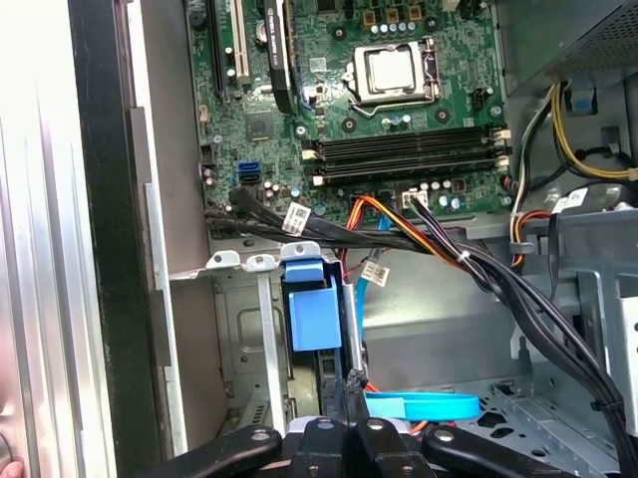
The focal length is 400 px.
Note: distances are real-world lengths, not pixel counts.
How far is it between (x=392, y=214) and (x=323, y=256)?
10.6 cm

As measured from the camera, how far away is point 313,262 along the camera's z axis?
0.174 meters

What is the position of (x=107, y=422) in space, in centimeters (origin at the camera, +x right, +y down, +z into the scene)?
(-17.8, 15.1, 32.8)

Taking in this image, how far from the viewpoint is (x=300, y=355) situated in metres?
0.177

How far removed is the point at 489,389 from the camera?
326mm

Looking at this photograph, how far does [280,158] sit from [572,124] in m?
0.246

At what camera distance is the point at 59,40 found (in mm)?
328

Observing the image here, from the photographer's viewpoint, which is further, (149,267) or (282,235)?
(282,235)

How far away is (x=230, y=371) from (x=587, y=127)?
36.1 centimetres

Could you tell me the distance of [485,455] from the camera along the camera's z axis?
98mm

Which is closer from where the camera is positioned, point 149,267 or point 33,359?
point 149,267

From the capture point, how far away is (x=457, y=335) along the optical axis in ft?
1.090

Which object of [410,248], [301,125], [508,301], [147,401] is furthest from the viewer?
[301,125]

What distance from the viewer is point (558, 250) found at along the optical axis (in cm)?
25.2

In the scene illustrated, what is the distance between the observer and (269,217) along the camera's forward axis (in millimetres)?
255

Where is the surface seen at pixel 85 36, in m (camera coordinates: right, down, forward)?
(-0.093, -0.083, 0.156)

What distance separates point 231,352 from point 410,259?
0.168m

